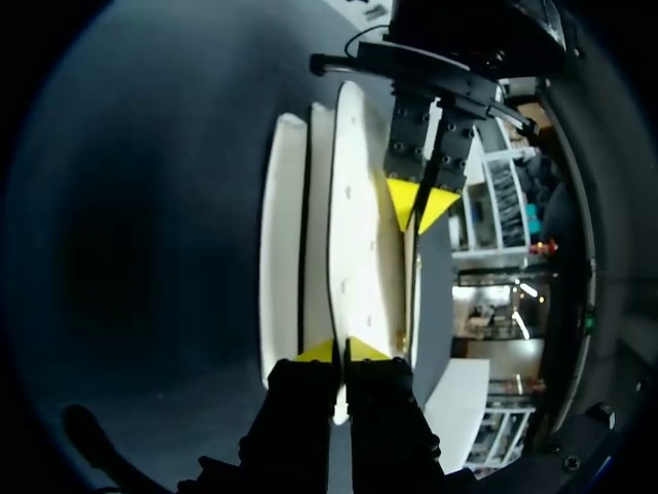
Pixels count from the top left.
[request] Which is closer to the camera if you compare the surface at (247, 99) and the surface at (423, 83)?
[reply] the surface at (423, 83)
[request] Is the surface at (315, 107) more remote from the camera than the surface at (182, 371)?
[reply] yes
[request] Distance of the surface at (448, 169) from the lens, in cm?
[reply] 12.0 cm
